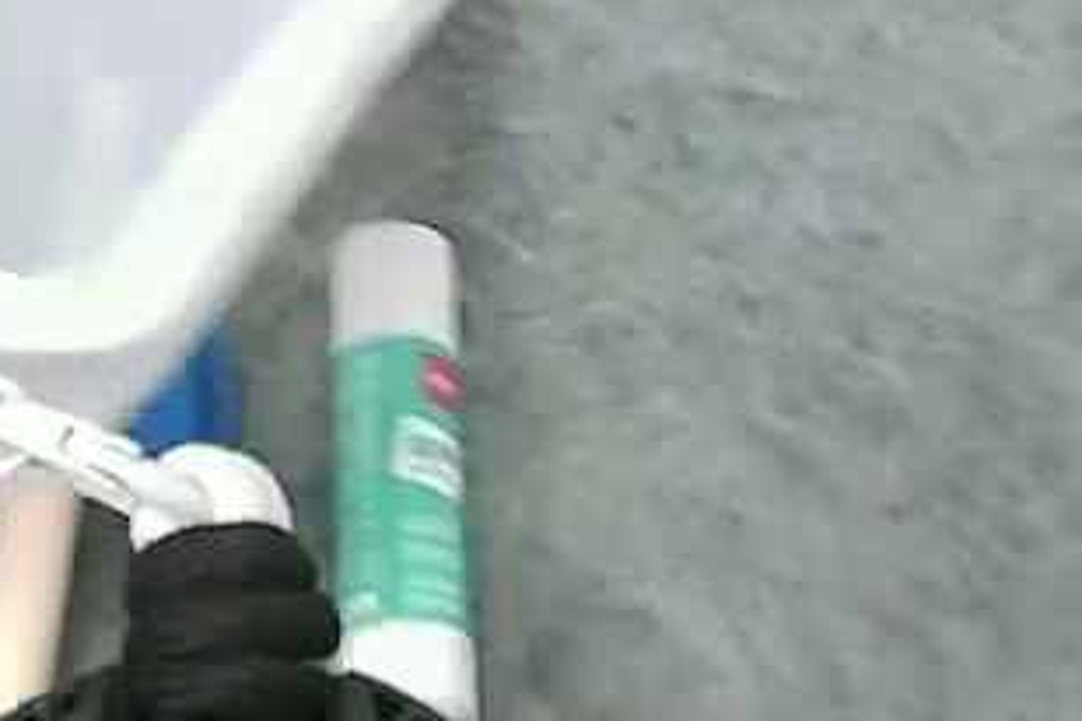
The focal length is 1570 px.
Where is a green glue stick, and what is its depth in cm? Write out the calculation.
Position in the image: (404, 467)
Opposite edges: (336, 477), (465, 470)
Apparent size = √((465 - 336)² + (477 - 470)²) = 129 px
Actual size ≈ 2.0 cm
Distance from the camera = focal length × actual size / apparent size = 1570 × 2.0 / 129 = 24.3 cm
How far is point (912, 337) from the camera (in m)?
0.272
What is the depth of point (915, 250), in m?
0.279
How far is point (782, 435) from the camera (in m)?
0.261
